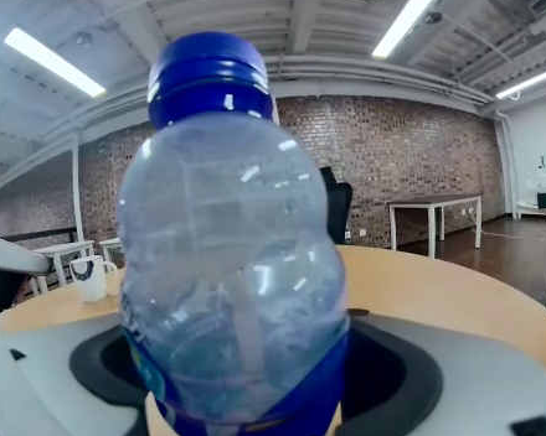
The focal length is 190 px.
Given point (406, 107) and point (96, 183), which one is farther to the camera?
point (406, 107)

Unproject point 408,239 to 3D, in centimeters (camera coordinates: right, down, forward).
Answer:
(213.0, 33.0, 266.5)

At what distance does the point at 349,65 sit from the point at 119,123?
3.42 meters

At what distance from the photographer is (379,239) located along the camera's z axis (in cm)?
260.8

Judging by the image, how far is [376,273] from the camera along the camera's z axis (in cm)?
36.4

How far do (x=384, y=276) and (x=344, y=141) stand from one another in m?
2.55

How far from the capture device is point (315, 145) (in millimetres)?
2430

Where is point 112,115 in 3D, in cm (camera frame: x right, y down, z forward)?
(-247.7, -165.5, 210.4)

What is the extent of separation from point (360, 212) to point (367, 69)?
197.2 cm

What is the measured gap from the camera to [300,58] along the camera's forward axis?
1.82m

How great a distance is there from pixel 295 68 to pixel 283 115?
0.63 metres

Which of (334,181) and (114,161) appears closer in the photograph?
(334,181)

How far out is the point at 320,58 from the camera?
6.059 ft

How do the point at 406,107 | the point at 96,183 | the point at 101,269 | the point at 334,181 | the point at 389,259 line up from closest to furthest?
the point at 101,269 < the point at 389,259 < the point at 334,181 < the point at 96,183 < the point at 406,107

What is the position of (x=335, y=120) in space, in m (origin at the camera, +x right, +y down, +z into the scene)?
(0.901, -1.354, 2.449)

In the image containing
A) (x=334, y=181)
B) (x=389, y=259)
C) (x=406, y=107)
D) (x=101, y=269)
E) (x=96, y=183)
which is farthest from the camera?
(x=406, y=107)

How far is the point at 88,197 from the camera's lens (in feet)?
7.08

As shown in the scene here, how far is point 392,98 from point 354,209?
2000 mm

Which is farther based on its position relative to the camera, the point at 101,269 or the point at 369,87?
the point at 369,87

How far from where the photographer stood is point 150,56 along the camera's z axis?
134.8cm

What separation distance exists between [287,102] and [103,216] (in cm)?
322.6

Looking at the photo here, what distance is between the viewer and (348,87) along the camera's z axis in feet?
7.96

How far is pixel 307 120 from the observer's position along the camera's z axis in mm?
2408
